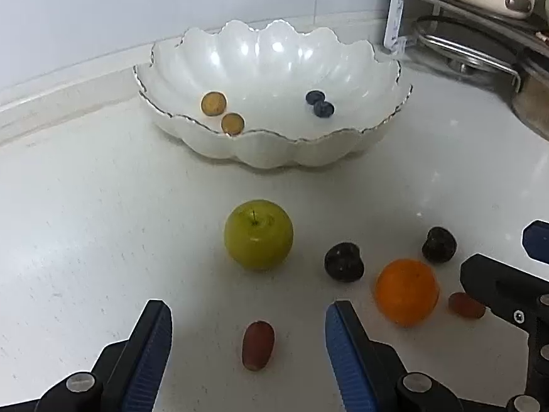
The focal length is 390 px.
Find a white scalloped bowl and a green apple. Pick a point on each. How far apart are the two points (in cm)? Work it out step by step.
White scalloped bowl: pixel (264, 72), depth ≈ 48.1 cm
Green apple: pixel (257, 228), depth ≈ 25.7 cm
Offset in the image plane ≈ 19.3 cm
Depth offset = 48.1 - 25.7 = 22.4 cm
Straight-line distance = √(offset in the image plane² + depth offset²) = √(19.3² + 22.4²) = 29.6 cm
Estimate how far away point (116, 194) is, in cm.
34.0
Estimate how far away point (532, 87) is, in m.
0.414
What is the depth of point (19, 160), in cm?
38.1
